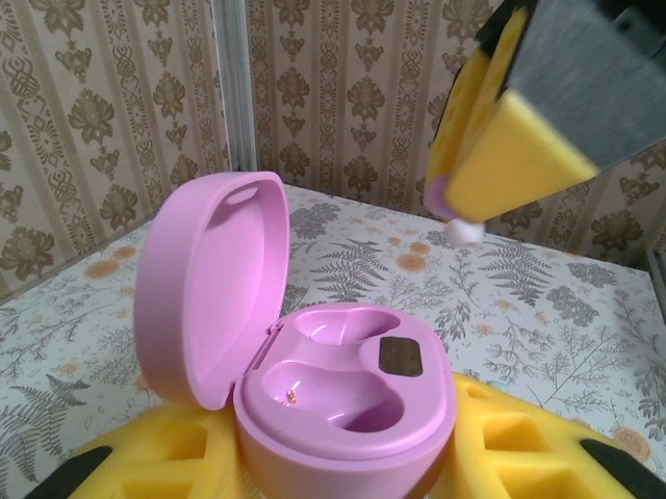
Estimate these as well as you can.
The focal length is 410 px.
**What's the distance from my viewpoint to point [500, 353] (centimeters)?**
That's 42.7 cm.

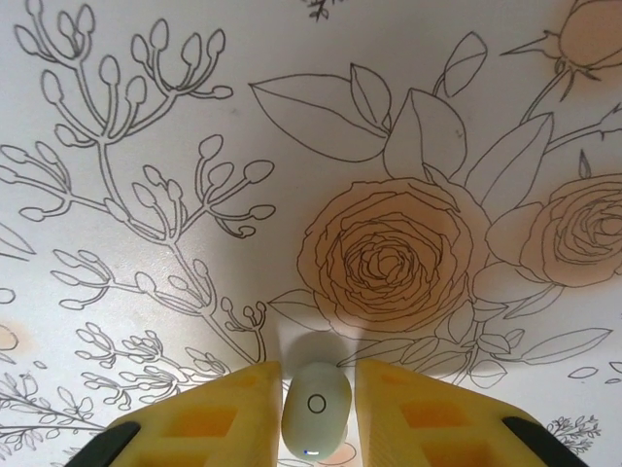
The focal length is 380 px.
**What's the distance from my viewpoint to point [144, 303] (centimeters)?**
That's 8.7 cm.

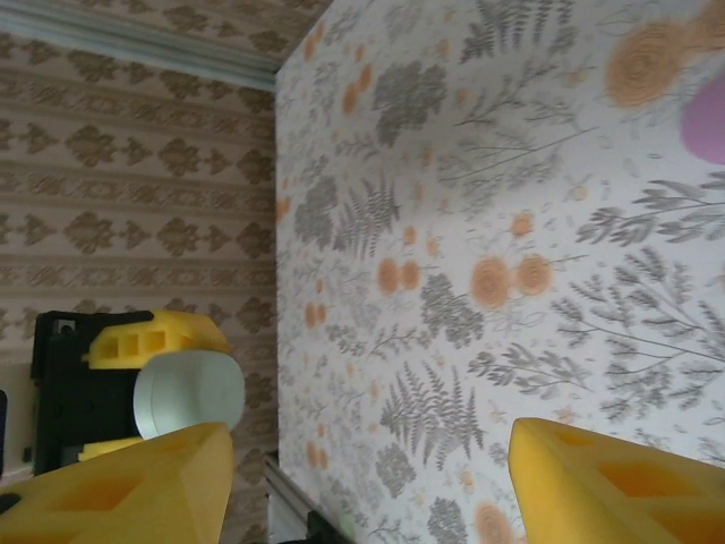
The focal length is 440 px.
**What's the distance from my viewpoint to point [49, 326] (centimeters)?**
That's 22.6 cm.

